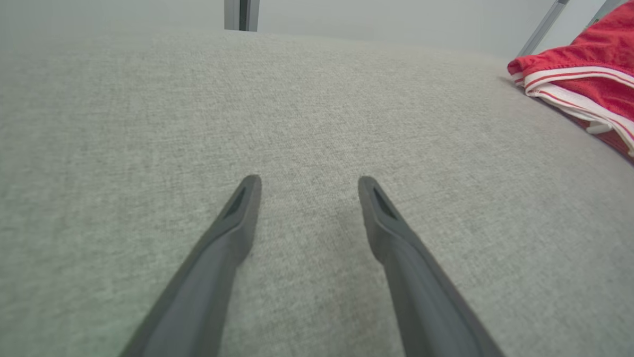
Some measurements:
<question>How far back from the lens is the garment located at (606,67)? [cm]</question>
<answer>24.5 centimeters.</answer>
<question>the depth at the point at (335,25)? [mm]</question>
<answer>602 millimeters.</answer>
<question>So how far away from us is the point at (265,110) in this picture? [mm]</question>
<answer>156 millimeters.</answer>
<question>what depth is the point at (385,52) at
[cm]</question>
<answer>27.6 centimeters.</answer>
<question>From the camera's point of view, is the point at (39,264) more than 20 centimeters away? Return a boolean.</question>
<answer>False</answer>
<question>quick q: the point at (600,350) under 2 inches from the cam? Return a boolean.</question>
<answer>False</answer>
